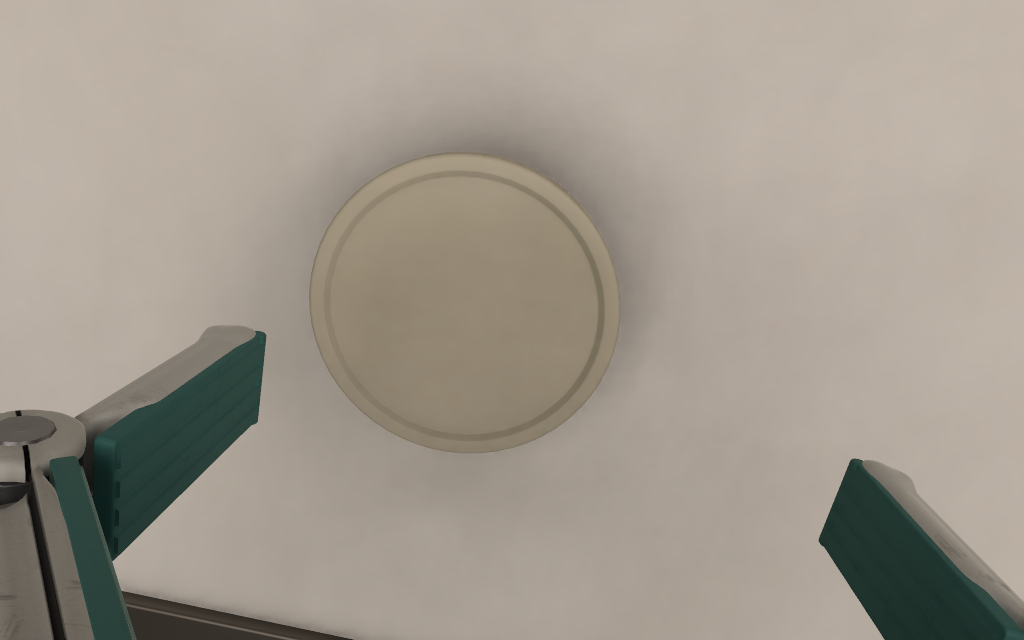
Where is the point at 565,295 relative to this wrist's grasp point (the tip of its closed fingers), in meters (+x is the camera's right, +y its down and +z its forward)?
(0.008, -0.037, 0.046)

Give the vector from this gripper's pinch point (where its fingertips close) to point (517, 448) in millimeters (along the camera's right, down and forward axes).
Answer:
(-7, 27, 126)

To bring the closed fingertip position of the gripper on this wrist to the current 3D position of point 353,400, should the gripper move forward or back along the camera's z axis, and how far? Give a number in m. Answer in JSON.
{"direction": "forward", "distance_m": 0.059}

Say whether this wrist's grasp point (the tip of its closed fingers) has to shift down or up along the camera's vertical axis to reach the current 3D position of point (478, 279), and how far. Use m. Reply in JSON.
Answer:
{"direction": "up", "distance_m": 0.042}

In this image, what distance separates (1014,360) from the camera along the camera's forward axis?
0.891 feet

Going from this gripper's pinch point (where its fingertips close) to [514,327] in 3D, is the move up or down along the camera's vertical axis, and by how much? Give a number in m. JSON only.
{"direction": "up", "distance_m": 0.027}

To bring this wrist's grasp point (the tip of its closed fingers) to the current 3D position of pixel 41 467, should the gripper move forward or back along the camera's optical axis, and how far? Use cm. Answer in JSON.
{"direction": "back", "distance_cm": 6.8}

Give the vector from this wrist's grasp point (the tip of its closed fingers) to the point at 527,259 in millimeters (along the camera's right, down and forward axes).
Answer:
(-4, -48, 43)

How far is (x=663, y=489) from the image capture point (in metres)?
0.30

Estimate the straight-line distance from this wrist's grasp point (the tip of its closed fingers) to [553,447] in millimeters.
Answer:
128

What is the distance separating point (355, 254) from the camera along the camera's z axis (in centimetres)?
21.6

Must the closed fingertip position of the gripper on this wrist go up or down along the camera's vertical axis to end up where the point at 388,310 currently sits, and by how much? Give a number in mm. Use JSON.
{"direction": "up", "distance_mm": 32}

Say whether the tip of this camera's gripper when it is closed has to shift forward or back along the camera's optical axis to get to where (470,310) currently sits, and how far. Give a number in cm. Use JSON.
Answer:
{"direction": "forward", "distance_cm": 4.9}

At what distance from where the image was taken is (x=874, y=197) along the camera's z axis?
10.08 inches

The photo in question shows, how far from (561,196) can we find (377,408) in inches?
3.68

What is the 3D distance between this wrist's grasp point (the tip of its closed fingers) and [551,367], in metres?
0.06

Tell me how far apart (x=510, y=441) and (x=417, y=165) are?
0.313 feet

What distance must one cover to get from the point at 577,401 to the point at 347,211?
0.10m

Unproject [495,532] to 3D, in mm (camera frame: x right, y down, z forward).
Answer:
(-7, 97, 309)

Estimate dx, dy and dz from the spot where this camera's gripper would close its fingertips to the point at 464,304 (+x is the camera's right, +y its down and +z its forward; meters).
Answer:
(-0.024, -0.034, 0.049)
